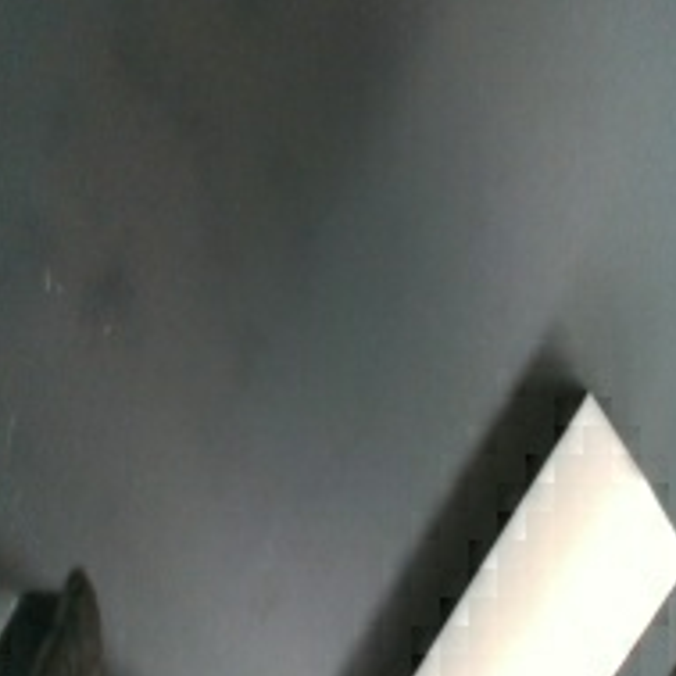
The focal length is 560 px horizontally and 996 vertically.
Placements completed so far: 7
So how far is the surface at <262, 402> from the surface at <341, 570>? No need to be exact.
0.04 m

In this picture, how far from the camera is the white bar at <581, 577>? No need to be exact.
0.15 m

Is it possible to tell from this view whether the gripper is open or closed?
No, it cannot be determined.

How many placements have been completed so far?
7 placements

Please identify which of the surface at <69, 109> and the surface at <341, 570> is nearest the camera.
the surface at <69, 109>

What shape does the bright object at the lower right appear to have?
Rectangular, with straight edges.

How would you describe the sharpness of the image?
The image is soft and somewhat blurry, with visible compression artefacts.

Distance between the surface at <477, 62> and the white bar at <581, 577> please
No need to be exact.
0.08 m

